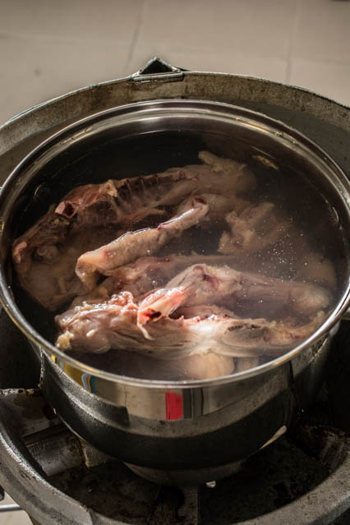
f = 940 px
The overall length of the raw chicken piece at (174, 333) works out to 17.0 centimetres.
